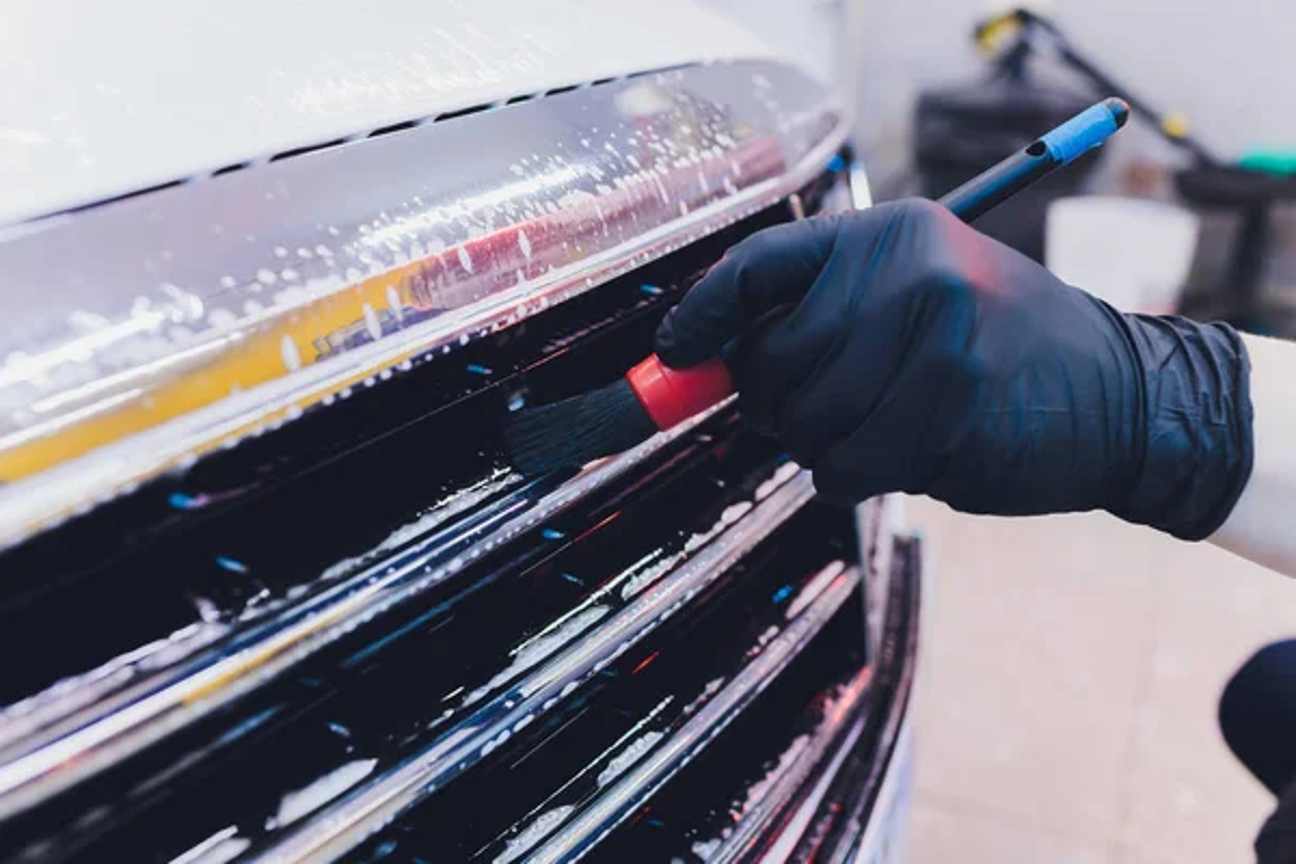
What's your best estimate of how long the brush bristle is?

It measures roughly 4.4 centimetres.

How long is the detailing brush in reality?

Best guess, 22.1 centimetres.

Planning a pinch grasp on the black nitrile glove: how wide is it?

Best guess: 8.3 centimetres.

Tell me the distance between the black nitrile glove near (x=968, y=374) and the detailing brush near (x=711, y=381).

Around 8.1 centimetres, point to point.

